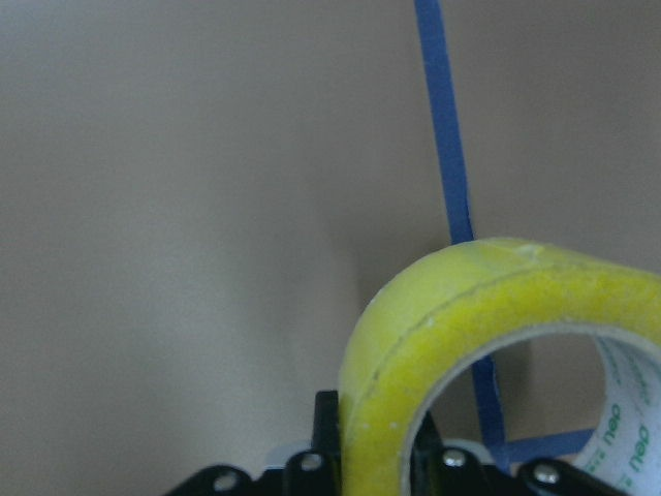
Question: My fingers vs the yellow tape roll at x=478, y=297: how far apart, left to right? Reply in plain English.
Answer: Compared with the fingertips, the yellow tape roll at x=478, y=297 sits off to the side by 2.8cm to the right.

